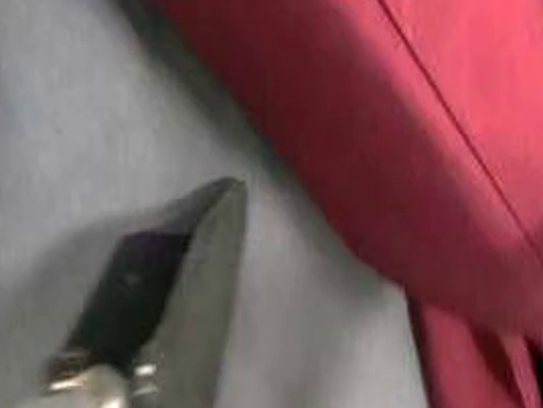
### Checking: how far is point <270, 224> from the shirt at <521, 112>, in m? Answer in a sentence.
The estimated distance from the shirt at <521, 112> to point <270, 224> is 0.058 m.

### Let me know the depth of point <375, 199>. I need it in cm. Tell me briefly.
The camera is separated from point <375, 199> by 14.1 cm.

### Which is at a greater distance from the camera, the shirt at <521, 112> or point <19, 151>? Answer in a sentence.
From the camera's viewpoint, the farther of the shirt at <521, 112> and point <19, 151> is the shirt at <521, 112>.

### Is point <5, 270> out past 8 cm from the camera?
yes

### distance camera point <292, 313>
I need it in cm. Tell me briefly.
The camera sees point <292, 313> at a depth of 15.3 cm.

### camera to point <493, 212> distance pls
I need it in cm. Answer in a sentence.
The estimated depth of point <493, 212> from the camera is 13.3 cm.

